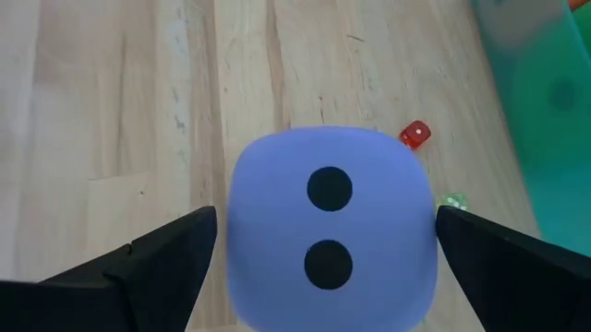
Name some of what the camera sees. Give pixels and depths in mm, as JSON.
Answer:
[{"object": "tiny red die", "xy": [416, 134], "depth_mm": 187}]

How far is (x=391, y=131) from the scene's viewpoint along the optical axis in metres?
0.192

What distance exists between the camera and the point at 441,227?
0.104 meters

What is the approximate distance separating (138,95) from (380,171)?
0.597 ft

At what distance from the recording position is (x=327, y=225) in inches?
3.89

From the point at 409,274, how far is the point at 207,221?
0.068m

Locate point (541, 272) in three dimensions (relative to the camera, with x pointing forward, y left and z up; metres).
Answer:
(0.066, -0.054, -0.023)

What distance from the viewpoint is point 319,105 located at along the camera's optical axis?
0.652 feet

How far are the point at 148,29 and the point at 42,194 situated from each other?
135 millimetres

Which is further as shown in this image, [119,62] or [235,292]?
[119,62]

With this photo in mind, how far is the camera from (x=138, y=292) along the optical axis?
6.4cm

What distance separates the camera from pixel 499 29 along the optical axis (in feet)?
0.653

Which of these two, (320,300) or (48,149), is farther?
(48,149)

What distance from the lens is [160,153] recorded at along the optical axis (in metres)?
0.195

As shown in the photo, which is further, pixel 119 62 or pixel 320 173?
pixel 119 62

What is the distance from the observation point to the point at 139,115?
0.669 feet

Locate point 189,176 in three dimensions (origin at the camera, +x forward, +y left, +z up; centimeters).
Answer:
(19.0, 6.8, -0.5)

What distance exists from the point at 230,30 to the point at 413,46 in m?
0.131
